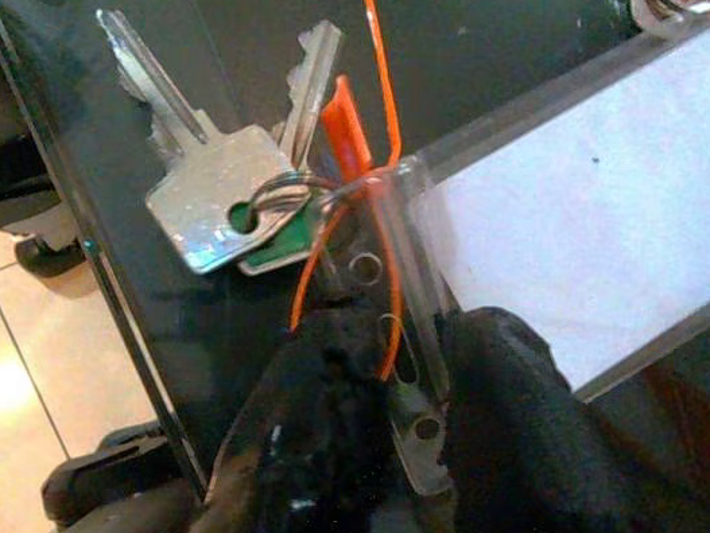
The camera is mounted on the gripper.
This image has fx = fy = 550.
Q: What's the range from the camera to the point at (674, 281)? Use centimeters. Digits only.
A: 11
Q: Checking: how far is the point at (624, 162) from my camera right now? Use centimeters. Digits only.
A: 11
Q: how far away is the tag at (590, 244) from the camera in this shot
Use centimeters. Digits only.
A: 11
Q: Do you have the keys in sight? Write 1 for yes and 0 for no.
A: 1
